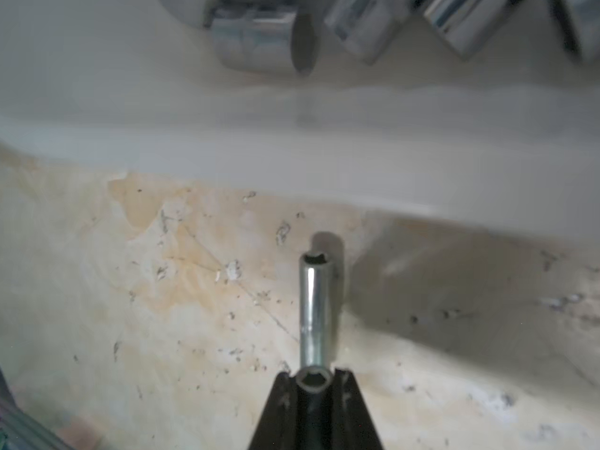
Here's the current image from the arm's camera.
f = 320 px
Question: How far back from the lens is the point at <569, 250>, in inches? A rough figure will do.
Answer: 3 in

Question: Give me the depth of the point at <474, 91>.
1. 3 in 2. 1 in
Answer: 1.

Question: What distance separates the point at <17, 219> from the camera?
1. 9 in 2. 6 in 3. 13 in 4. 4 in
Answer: 1.

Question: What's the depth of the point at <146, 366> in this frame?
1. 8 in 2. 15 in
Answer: 1.

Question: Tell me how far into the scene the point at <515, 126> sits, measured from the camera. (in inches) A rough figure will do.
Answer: 3 in

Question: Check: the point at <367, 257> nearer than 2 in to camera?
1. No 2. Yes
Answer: 1.

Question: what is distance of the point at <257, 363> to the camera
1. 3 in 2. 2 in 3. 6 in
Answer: 3.

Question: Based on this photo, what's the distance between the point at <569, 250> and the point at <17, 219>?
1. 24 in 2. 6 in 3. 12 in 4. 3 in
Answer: 3.

